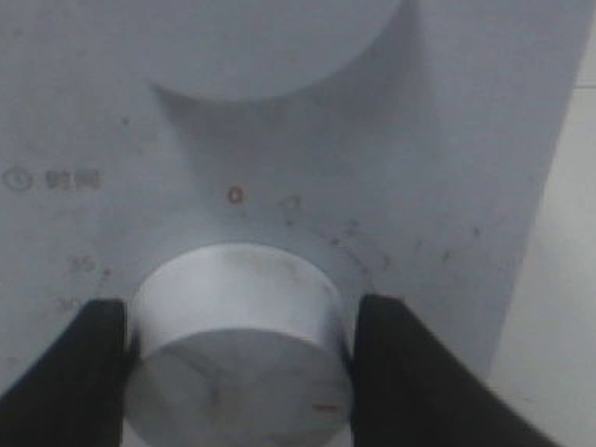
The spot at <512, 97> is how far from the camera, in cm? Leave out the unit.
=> 11.5
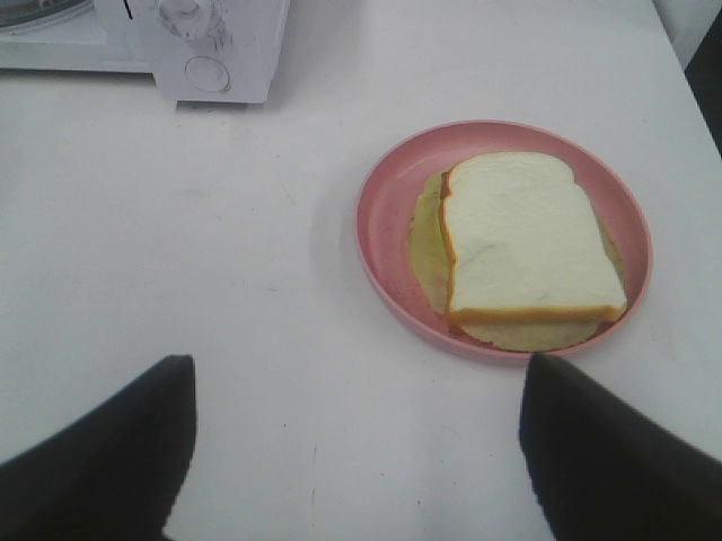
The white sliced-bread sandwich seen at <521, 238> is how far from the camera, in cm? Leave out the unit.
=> 36.8
